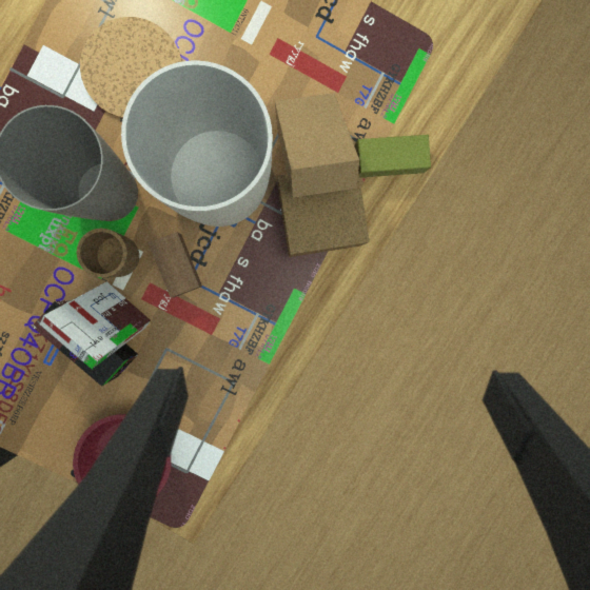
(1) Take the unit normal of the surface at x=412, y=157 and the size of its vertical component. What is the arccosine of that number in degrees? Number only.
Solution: 0
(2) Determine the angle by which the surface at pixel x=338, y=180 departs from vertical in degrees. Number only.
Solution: 34
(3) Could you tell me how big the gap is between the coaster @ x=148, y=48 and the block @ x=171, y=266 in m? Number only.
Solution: 0.12
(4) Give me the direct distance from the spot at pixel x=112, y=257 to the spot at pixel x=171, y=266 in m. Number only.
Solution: 0.06
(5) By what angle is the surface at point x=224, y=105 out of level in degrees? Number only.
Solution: 87
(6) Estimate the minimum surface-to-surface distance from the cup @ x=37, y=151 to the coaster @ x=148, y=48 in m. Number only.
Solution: 0.05
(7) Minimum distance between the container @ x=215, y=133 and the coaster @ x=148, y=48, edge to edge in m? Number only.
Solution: 0.04
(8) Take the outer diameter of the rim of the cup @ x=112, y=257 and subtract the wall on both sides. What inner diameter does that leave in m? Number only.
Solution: 0.04
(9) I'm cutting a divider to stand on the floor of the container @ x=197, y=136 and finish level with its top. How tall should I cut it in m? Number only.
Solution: 0.11
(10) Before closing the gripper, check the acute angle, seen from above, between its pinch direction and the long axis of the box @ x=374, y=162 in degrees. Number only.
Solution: 6
